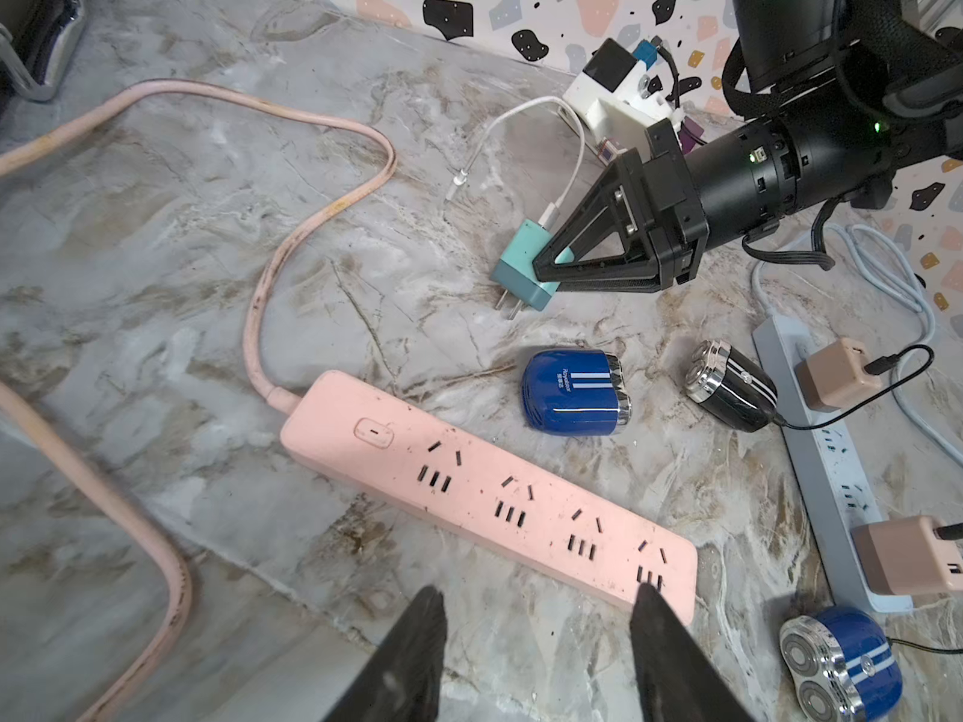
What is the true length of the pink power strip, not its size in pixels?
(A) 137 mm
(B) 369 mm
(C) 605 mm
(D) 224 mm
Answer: D
